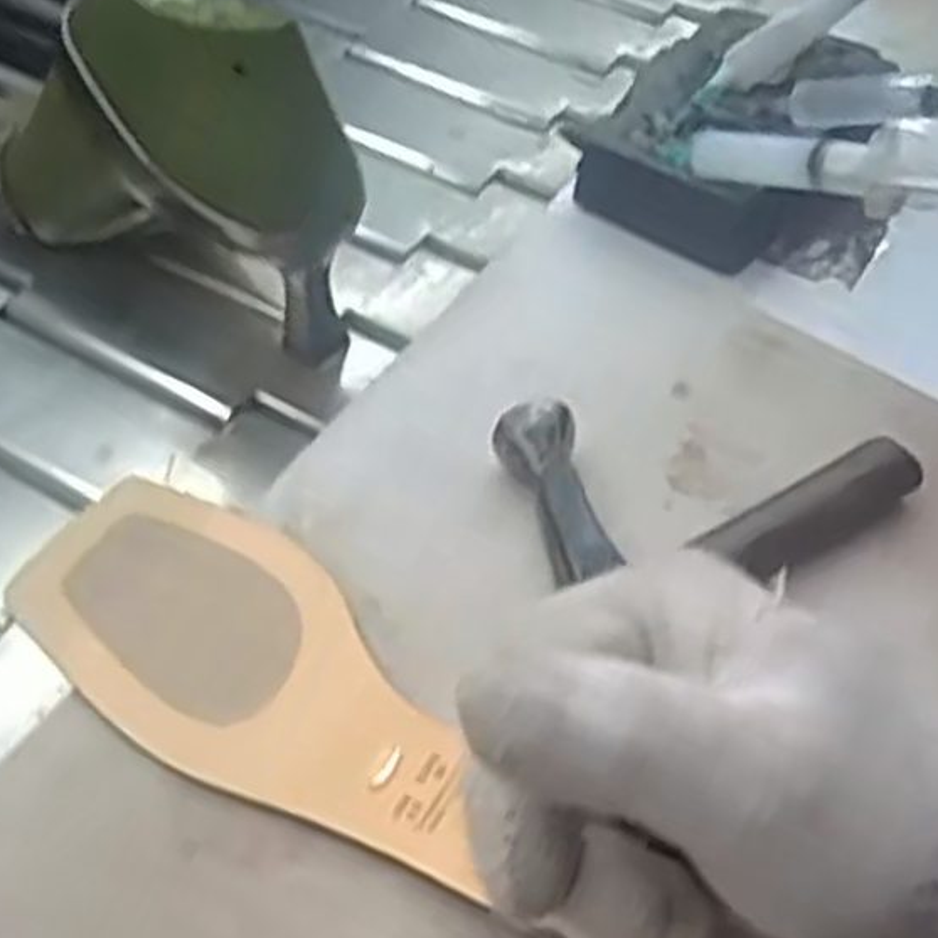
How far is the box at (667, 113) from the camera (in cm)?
52.5
